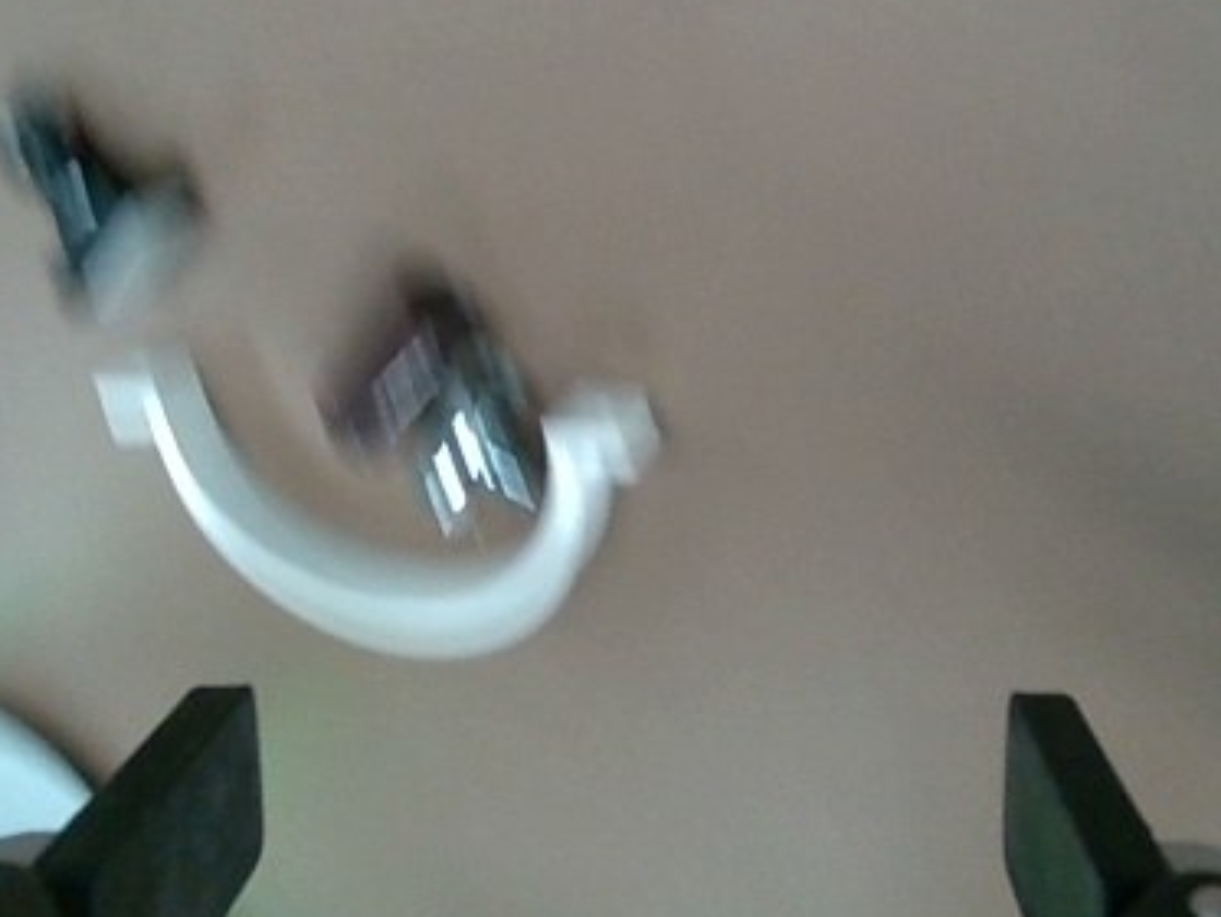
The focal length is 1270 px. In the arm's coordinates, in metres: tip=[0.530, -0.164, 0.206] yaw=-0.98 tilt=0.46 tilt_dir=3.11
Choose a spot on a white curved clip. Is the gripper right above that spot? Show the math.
White curved clip: pixel (384, 597)
Spot straight below the gripper: (884, 176)
Gap right in the image ≈ -0.169 m
Gap up in the image ≈ -0.168 m
Image right, in the arm's axes = (cos(yaw), sin(yaw)) = (cos(-0.98), sin(-0.98)) = (0.557, -0.830)
Image up, in the arm's axes = (-sin(yaw), cos(yaw)) = (0.830, 0.557)
Move = gap right · image right + gap up · image up = -0.169 · (0.557, -0.830) + (-0.168) · (0.830, 0.557) = (-0.234, 0.047) m
Target = tip + move = (0.530, -0.164) + (-0.234, 0.047) = (0.296, -0.117) m
Distance to move = √((-0.234)² + 0.047²) = 0.239 m
Lined up (within 0.02 m)? 0.239 ≥ 0.02, so no
